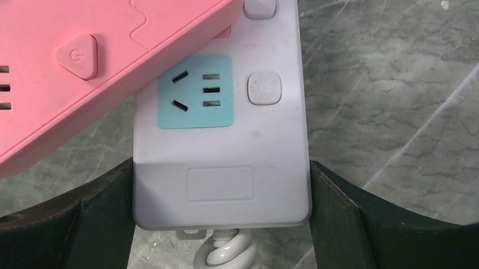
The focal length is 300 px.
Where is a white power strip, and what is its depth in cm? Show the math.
Location: (220, 151)
Edges: (136, 100), (303, 95)
Size in pixels = sqrt((303 - 136)^2 + (100 - 95)^2) = 167 px
Physical size ≈ 7.2 cm
Distance from the camera = focal length * physical size / size in pixels = 300 * 7.2 / 167 = 12.9 cm
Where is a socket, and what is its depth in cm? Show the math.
Location: (196, 84)
Edges: (158, 91), (232, 91)
Size in pixels = 232 - 158 = 74 px
Physical size ≈ 3.2 cm
Distance from the camera = focal length * physical size / size in pixels = 300 * 3.2 / 74 = 13.0 cm
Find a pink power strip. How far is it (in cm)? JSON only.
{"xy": [63, 35], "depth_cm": 10.4}
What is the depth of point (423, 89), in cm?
16.2
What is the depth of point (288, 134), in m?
0.129
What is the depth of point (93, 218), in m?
0.093
